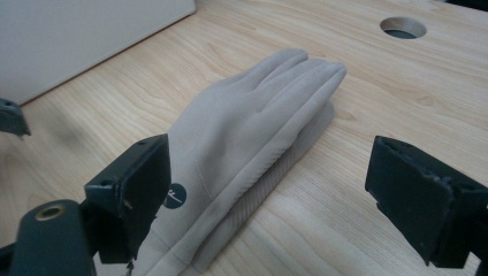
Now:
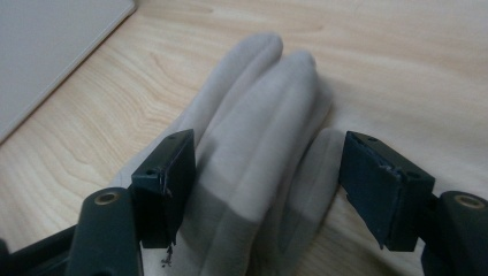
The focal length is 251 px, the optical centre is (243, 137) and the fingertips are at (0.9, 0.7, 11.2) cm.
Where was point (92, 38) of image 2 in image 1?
[162, 22]
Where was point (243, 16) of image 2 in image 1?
[277, 38]
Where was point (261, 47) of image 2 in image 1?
[292, 55]
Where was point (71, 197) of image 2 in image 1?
[148, 115]
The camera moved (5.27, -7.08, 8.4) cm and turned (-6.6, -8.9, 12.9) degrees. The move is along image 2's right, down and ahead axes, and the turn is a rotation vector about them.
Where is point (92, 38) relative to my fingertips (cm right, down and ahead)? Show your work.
Match in image 1: (162, 22)
Lens distortion: small
Corrected for the turn = (162, 22) rotated by (6.6, 8.9, -12.9) degrees = (173, 9)
Disparity in x = 173 - 92 = 81 px
Pixels from centre = 173 - 243 = -70 px
Depth = (focal length × move right - pixels from centre × move ahead) / disparity = (251 × 5.27 - (-70) × 8.4) / 81 = (1322.77 - (-588)) / 81 = 1910.77 / 81 = 23.6 cm
Right of the camera = (x - centre x) × depth / focal length = (92 - 243) × 23.6 / 251 = -14.2 cm
Down from the camera = (y - centre y) × depth / focal length = (38 - 137) × 23.6 / 251 = -9.3 cm
Offset = (right, down, depth) - fingertips = (-14.2, -9.3, 23.6) - (0.9, 0.7, 11.2) = (-15.1, -10.0, 12.4) cm
Between the fingers? no
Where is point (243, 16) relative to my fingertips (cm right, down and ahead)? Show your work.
Match in image 1: (277, 38)
Lens distortion: small
Corrected for the turn = (277, 38) rotated by (6.6, 8.9, -12.9) degrees = (292, -11)
Disparity in x = 292 - 243 = 49 px
Pixels from centre = 292 - 243 = 49 px
Depth = (focal length × move right - pixels from centre × move ahead) / disparity = (251 × 5.27 - 49 × 8.4) / 49 = (1322.77 - 411.6) / 49 = 911.17 / 49 = 18.6 cm
Right of the camera = (x - centre x) × depth / focal length = (243 - 243) × 18.6 / 251 = 0.0 cm
Down from the camera = (y - centre y) × depth / focal length = (16 - 137) × 18.6 / 251 = -9.0 cm
Offset = (right, down, depth) - fingertips = (0.0, -9.0, 18.6) - (0.9, 0.7, 11.2) = (-0.9, -9.7, 7.4) cm
Between the fingers? no
